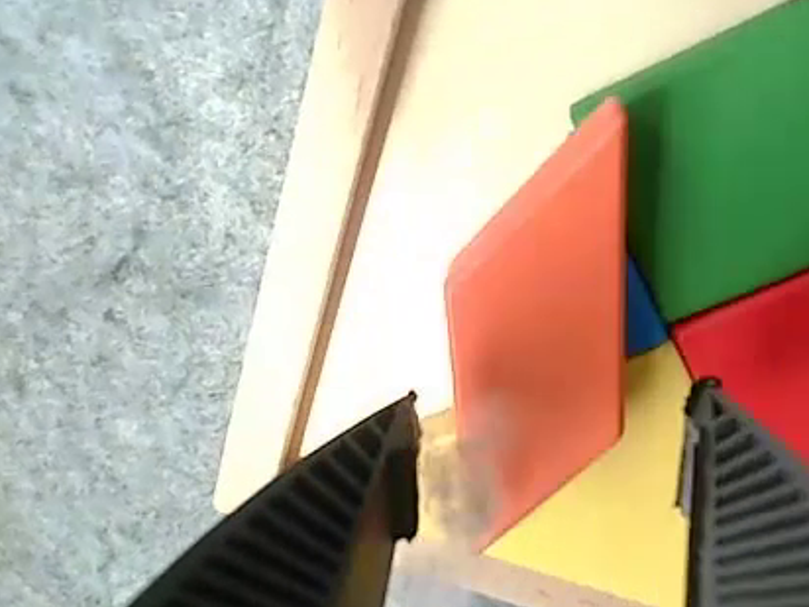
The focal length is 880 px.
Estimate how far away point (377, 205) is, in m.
0.137
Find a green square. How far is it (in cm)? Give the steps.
Position in the image: (747, 156)
Endpoints: (692, 47), (793, 273)
Size in the image = √((793 - 692)² + (273 - 47)²) = 248 px
True size ≈ 3.5 cm
Depth = focal length × true size / size in the image = 880 × 3.5 / 248 = 12.4 cm
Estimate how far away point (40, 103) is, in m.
0.139
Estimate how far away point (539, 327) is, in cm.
12.7
